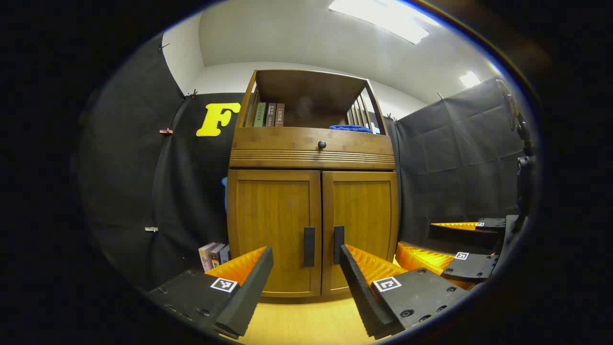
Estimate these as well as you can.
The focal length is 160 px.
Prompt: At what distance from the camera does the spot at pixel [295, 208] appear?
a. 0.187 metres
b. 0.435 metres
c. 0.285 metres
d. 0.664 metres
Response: b.

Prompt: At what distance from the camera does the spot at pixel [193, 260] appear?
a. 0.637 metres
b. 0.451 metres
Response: a.

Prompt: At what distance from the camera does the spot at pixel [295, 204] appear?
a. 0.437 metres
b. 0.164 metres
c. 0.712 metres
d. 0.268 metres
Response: a.

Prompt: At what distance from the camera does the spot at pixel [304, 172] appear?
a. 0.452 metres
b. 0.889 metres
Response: a.

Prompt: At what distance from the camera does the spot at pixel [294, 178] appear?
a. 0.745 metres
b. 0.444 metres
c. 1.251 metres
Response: b.

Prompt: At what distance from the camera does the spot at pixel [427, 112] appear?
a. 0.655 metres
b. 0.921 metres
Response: b.

